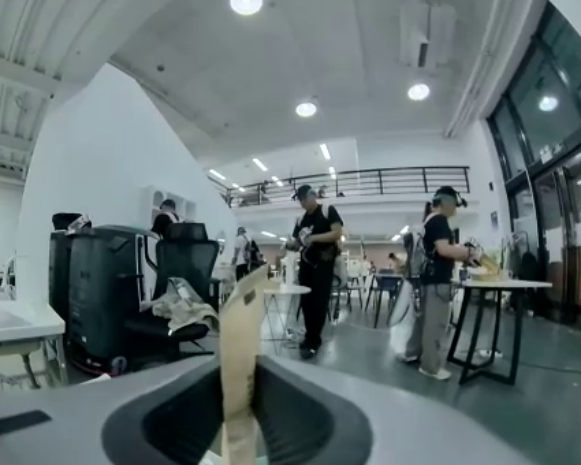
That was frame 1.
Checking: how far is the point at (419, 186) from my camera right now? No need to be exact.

5.3 m

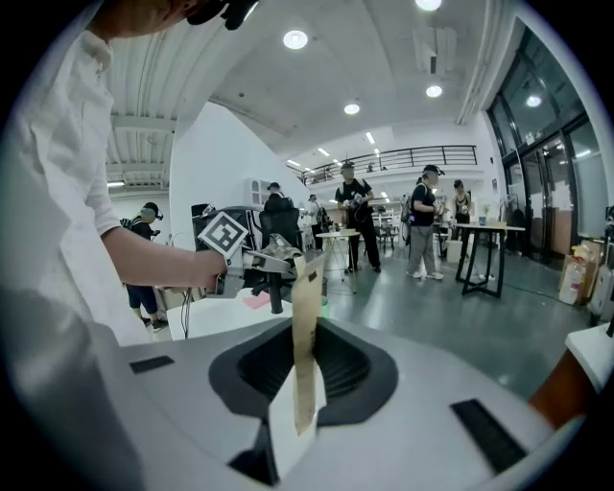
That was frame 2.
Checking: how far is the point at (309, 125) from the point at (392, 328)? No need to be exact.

7.5 m

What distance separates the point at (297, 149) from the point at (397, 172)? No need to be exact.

5.0 m

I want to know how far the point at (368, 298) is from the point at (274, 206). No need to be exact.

1.5 m

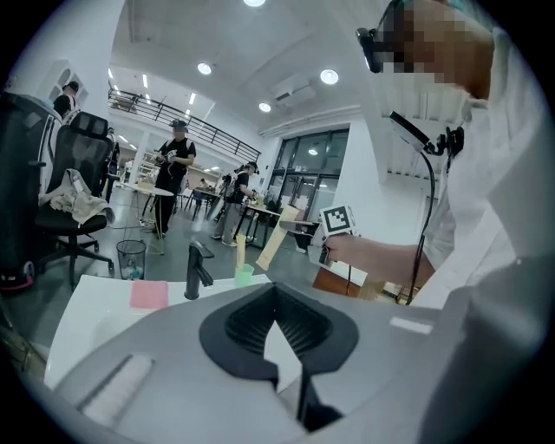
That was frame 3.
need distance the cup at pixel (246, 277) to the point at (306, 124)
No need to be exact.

6.1 m

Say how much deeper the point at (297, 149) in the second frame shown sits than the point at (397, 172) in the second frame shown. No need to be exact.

2.2 m

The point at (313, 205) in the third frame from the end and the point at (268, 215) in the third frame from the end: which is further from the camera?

the point at (268, 215) in the third frame from the end

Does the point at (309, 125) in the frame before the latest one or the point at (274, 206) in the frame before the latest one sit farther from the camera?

the point at (309, 125) in the frame before the latest one

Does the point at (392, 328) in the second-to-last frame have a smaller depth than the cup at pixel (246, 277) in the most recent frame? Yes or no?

no

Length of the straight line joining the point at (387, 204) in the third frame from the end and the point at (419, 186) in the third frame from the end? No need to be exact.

1.0 m

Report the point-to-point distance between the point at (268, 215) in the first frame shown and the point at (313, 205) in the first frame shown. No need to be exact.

4.2 m

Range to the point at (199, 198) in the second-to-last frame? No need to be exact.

2.1 m

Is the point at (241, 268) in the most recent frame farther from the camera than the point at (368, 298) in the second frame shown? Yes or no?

no

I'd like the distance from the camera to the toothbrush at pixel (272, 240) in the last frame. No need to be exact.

0.4 m

